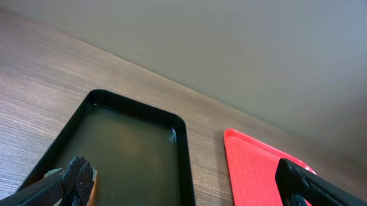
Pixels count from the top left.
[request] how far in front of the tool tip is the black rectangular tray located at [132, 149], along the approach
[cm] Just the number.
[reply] 17.2
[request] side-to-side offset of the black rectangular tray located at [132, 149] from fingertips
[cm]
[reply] 8.4 to the left
